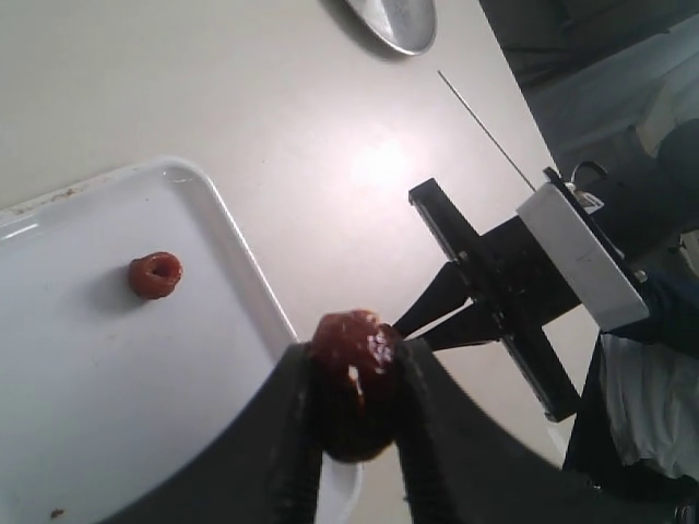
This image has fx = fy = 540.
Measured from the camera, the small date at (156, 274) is 12 inches away.
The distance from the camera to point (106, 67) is 13 inches.
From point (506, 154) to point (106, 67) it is 22 inches.
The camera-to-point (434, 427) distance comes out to 3 inches.
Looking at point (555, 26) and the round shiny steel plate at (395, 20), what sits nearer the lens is the round shiny steel plate at (395, 20).
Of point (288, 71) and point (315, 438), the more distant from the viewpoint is point (288, 71).
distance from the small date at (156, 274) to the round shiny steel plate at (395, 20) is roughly 17 inches
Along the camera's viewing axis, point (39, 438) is 10 inches out.
